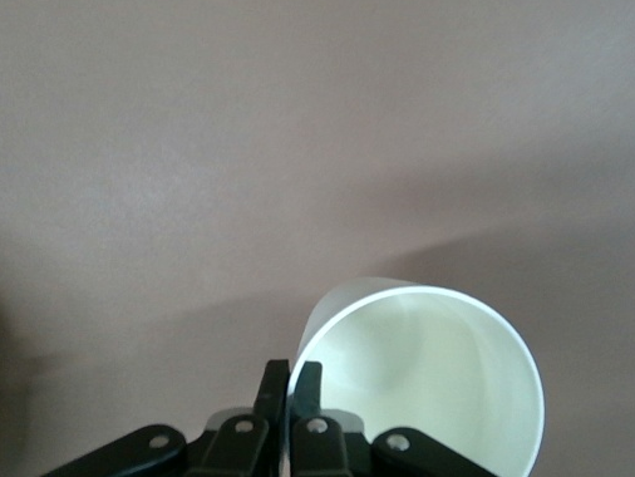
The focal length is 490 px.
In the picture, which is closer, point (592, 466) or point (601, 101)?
point (601, 101)

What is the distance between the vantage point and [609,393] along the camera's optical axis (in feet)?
1.040

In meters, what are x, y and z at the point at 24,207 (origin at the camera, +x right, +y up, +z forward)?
(-0.189, 0.020, 0.313)

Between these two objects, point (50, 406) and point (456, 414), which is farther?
point (50, 406)

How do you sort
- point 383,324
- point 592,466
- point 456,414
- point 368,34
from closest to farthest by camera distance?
point 456,414, point 383,324, point 368,34, point 592,466

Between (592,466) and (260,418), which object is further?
(592,466)

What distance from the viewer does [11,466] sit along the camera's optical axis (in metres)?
0.330

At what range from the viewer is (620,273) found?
0.309 m

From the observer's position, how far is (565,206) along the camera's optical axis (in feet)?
1.001

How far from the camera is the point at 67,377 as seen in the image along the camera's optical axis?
32.4cm

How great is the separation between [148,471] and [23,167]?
273 mm

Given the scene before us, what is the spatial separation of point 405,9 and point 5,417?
37.1 cm

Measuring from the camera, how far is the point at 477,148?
11.91 inches

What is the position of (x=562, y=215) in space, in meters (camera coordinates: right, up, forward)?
(0.156, 0.015, 0.306)

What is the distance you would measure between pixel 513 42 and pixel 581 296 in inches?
6.59

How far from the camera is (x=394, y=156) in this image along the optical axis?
0.304 meters

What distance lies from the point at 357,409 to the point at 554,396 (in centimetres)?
16.4

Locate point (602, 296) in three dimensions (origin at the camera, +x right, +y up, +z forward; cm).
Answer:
(18.4, -3.7, 31.1)

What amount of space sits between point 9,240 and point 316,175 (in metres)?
0.204

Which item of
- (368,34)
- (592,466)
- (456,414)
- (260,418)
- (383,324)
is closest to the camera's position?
(260,418)

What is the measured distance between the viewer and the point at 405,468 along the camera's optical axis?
0.339 feet

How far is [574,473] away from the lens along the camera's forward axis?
0.323 metres

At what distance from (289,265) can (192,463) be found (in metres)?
0.204
